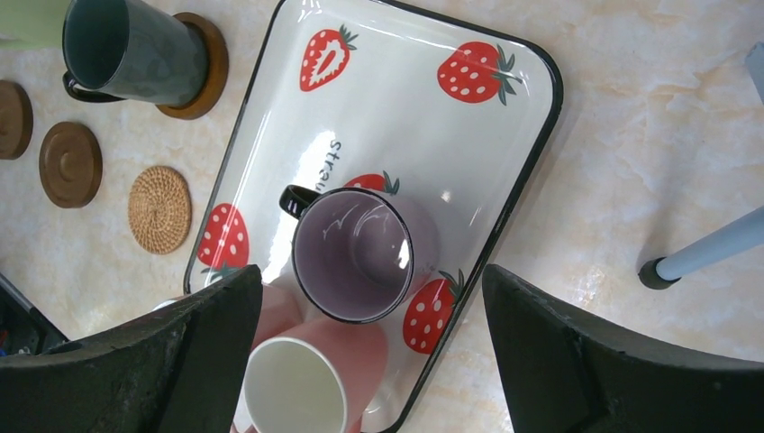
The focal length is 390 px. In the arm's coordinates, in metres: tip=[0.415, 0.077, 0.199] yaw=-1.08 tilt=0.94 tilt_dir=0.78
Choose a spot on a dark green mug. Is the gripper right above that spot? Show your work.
Dark green mug: at (133, 51)
Spot straight below the gripper: (454, 247)
Error right in the image ~ -0.250 m
Error up in the image ~ 0.162 m
Image right, in the arm's axes = (cos(yaw), sin(yaw)) = (cos(-1.08), sin(-1.08)) = (0.471, -0.882)
Image up, in the arm's axes = (-sin(yaw), cos(yaw)) = (0.882, 0.471)
Move = error right * image right + error up * image up = -0.250 * (0.471, -0.882) + 0.162 * (0.882, 0.471) = (0.025, 0.297) m
New position = tip + move = (0.415, 0.077) + (0.025, 0.297) = (0.440, 0.374) m
Distance to move = sqrt(0.025**2 + 0.297**2) = 0.298 m
Lined up (within 0.02 m)? 0.298 >= 0.02, so no
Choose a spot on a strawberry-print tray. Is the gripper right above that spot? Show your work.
Strawberry-print tray: at (404, 99)
Spot straight below the gripper: (454, 247)
Error right in the image ~ -0.040 m
Error up in the image ~ 0.122 m
Image right, in the arm's axes = (cos(yaw), sin(yaw)) = (cos(-1.08), sin(-1.08)) = (0.471, -0.882)
Image up, in the arm's axes = (-sin(yaw), cos(yaw)) = (0.882, 0.471)
Move = error right * image right + error up * image up = -0.040 * (0.471, -0.882) + 0.122 * (0.882, 0.471) = (0.089, 0.093) m
New position = tip + move = (0.415, 0.077) + (0.089, 0.093) = (0.504, 0.170) m
Distance to move = sqrt(0.089**2 + 0.093**2) = 0.129 m
Lined up (within 0.02 m)? 0.129 >= 0.02, so no
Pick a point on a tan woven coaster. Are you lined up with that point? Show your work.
Tan woven coaster: at (160, 200)
Spot straight below the gripper: (454, 247)
Error right in the image ~ -0.329 m
Error up in the image ~ 0.044 m
Image right, in the arm's axes = (cos(yaw), sin(yaw)) = (cos(-1.08), sin(-1.08)) = (0.471, -0.882)
Image up, in the arm's axes = (-sin(yaw), cos(yaw)) = (0.882, 0.471)
Move = error right * image right + error up * image up = -0.329 * (0.471, -0.882) + 0.044 * (0.882, 0.471) = (-0.116, 0.311) m
New position = tip + move = (0.415, 0.077) + (-0.116, 0.311) = (0.299, 0.388) m
Distance to move = sqrt((-0.116)**2 + 0.311**2) = 0.332 m
Lined up (within 0.02 m)? 0.332 >= 0.02, so no
